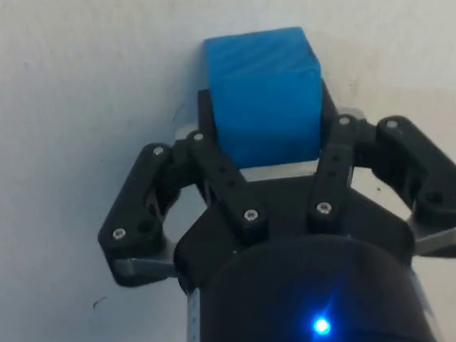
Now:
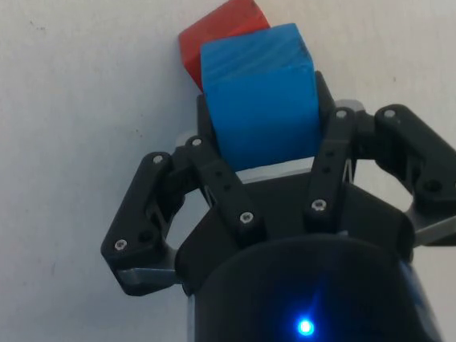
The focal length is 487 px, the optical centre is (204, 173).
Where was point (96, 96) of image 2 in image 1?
out of view
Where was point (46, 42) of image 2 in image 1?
out of view
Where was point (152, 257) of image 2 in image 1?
moved
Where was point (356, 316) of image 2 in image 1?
on the gripper
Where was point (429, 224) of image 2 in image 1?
moved
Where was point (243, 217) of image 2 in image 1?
moved
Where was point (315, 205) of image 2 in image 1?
moved
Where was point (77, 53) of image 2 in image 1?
out of view
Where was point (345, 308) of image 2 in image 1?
on the gripper
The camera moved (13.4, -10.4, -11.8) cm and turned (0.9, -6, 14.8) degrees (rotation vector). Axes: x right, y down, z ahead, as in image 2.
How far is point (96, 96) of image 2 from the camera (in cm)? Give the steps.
Same point in image 1: out of view, so can't triangulate
Estimated depth ≈ 31.7 cm
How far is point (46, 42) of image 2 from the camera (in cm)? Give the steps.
Same point in image 1: out of view, so can't triangulate
Estimated depth ≈ 29.5 cm
